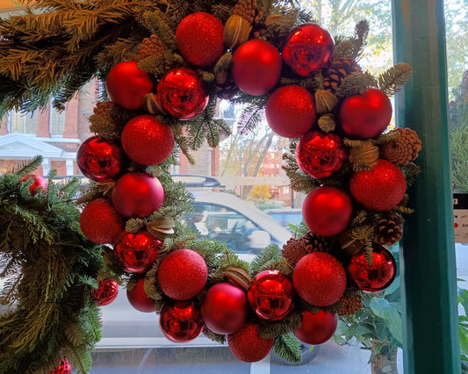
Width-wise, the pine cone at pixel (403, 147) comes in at 0.051 m.
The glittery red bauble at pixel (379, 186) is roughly 0.080 m across.
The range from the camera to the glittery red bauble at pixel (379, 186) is 0.669 m.
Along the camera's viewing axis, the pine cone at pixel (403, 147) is 0.682 m out.
